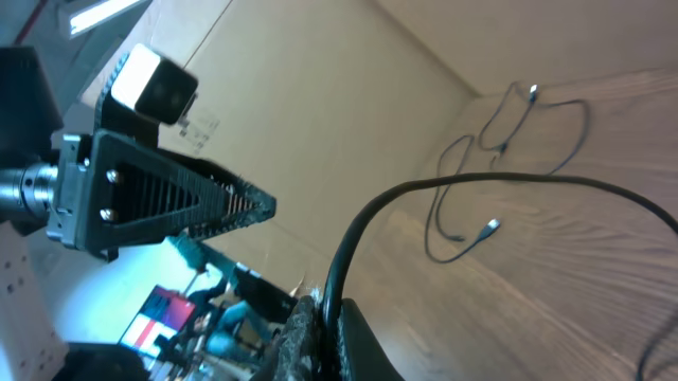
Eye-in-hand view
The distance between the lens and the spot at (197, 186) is 187 mm.
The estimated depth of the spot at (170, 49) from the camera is 838 mm.
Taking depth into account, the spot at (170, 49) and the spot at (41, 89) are 700 mm apart.
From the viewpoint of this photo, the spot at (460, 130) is 915 mm away.
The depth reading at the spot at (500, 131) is 749 mm.
